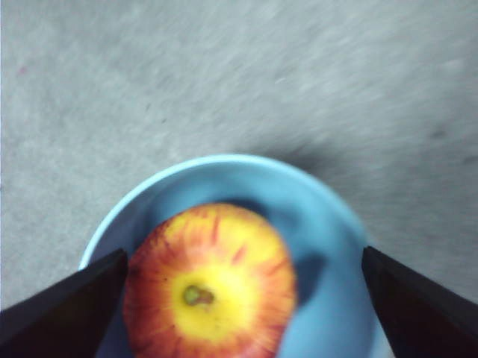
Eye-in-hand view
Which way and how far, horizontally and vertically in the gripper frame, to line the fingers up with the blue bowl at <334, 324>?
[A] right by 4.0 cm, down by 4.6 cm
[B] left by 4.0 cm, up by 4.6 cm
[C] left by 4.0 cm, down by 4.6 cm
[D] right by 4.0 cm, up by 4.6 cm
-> [A]
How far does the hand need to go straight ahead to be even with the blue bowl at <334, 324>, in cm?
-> 1.5 cm.
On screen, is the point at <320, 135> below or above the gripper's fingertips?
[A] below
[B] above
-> [B]
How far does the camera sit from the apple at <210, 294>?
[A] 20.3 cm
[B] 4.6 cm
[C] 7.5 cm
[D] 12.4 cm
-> [D]
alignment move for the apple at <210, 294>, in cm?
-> Left by 1.4 cm, down by 1.2 cm.
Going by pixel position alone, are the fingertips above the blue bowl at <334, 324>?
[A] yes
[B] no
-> [A]
